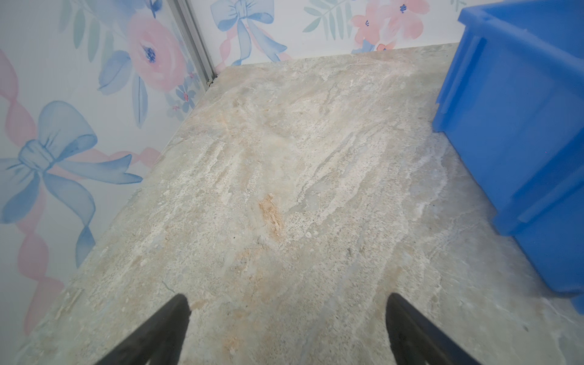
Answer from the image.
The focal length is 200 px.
The spot at pixel 156,171 from the spot at pixel 111,78, distance, in cm?
=> As the crow flies, the spot at pixel 156,171 to the spot at pixel 111,78 is 15.4 cm.
The spot at pixel 324,210 from the spot at pixel 262,291, distance, in cm?
=> As the crow flies, the spot at pixel 324,210 to the spot at pixel 262,291 is 9.6 cm.
The spot at pixel 141,14 from the spot at pixel 412,331, distance, in cm?
=> As the crow flies, the spot at pixel 141,14 to the spot at pixel 412,331 is 54.0 cm.
What is the distance between the camera and the spot at pixel 268,69, in cm?
=> From the viewpoint of this photo, the spot at pixel 268,69 is 47.0 cm away.
How far back from the spot at pixel 412,331 is the spot at pixel 156,171 along the optical axis, in cm?
=> Behind the spot at pixel 412,331, at a greater camera distance, sits the spot at pixel 156,171, by 23.3 cm.
